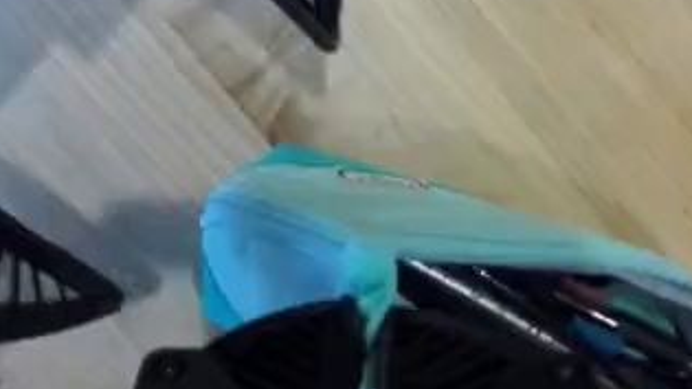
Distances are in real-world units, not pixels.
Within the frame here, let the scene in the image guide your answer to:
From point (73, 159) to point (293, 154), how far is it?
3.35 inches

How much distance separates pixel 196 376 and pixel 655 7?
0.294 meters

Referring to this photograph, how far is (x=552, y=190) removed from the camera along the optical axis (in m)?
0.347

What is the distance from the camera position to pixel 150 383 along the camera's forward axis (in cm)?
14.1

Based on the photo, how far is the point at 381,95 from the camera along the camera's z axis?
0.337m

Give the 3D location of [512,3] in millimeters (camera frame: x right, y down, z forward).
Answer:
(71, -81, 348)

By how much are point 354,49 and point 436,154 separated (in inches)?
2.17

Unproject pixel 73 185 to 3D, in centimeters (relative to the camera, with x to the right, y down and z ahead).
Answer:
(-10.6, -0.3, 31.5)

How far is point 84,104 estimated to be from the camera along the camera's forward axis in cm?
31.8

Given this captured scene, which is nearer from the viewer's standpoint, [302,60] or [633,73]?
[302,60]

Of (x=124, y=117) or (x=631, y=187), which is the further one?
(x=631, y=187)

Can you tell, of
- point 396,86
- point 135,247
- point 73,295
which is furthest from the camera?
point 396,86

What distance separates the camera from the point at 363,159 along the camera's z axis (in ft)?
1.096

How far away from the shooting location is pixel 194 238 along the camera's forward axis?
322 mm

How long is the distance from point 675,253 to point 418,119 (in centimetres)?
13.0

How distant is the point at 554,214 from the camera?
346mm

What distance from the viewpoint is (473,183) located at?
34.3 centimetres

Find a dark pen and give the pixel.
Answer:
[493,304]
